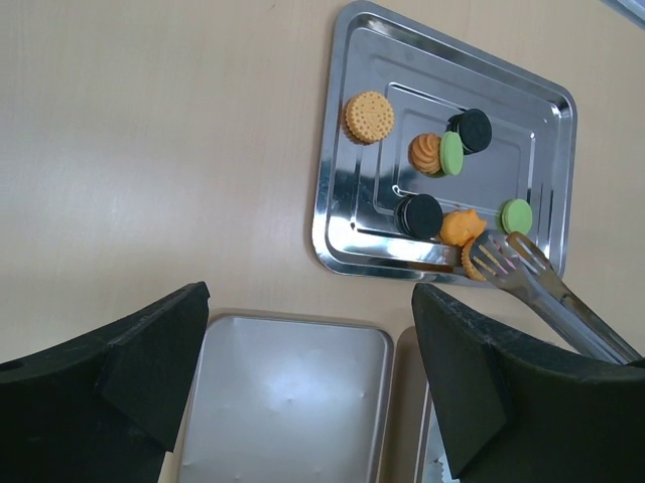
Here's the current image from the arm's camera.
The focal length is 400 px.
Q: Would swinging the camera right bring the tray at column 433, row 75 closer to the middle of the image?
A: yes
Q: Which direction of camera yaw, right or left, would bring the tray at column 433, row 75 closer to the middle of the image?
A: right
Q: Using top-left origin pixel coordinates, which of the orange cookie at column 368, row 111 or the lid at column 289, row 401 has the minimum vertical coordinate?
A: the orange cookie
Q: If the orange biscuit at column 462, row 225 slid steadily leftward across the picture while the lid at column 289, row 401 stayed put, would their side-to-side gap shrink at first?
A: yes
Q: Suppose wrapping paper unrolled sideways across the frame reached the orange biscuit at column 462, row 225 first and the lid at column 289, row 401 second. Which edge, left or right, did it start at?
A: right
